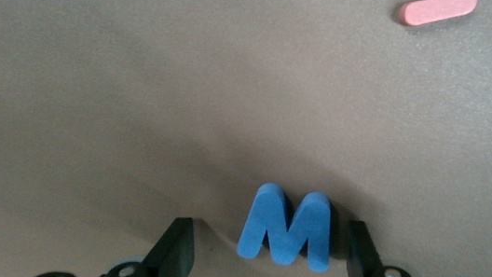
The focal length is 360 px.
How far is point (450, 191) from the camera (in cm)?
14.5
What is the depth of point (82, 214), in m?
0.15
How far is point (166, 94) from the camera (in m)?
0.14
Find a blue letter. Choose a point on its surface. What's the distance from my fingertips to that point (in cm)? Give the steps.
Where the fingertips would meet: pixel (270, 246), depth: about 16.4 cm
Blue letter: pixel (267, 216), depth: about 14.4 cm
Forward = object depth - fingertip depth = 14.4 - 16.4 = -2.0 cm
Right of the fingertips: about 0.0 cm
Down from the fingertips: about -2.0 cm
Distance = sqrt(forward^2 + right^2 + down^2) = sqrt((-2.0)^2 + 0.0^2 + (-2.0)^2) = 2.8 cm
